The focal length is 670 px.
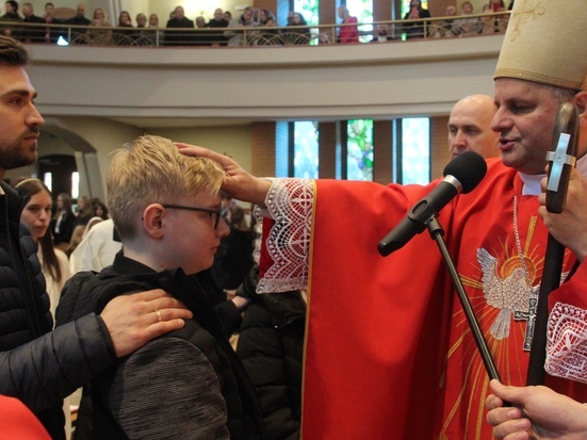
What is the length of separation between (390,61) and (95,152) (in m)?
5.97

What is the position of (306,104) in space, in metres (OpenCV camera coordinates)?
(0.23, -2.11, 12.27)

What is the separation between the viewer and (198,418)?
4.36 feet

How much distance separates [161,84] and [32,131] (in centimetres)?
1119

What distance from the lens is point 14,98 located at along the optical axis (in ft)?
5.47

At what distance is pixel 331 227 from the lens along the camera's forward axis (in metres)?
2.04

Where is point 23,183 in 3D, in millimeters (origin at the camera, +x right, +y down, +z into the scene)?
(-1425, -191, 3490)

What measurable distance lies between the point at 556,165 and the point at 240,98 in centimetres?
1166

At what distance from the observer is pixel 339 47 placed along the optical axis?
12.0m

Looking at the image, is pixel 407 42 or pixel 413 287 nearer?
pixel 413 287

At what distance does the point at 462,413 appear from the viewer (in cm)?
183

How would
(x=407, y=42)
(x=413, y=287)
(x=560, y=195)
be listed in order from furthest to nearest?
(x=407, y=42)
(x=413, y=287)
(x=560, y=195)

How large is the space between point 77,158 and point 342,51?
18.7ft

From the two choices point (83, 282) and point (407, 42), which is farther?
point (407, 42)

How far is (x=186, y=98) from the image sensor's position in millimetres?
12496

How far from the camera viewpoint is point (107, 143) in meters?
13.3

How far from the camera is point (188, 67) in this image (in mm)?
12467

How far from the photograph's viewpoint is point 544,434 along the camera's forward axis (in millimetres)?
1125

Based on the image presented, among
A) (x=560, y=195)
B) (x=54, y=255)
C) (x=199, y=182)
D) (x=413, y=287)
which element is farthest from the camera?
(x=54, y=255)

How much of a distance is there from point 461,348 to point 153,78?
11.5 m

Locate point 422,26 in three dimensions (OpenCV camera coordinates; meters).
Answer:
(2.39, -3.60, 12.46)

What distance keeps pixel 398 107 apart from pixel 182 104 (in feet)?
13.1

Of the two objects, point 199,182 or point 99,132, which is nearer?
point 199,182
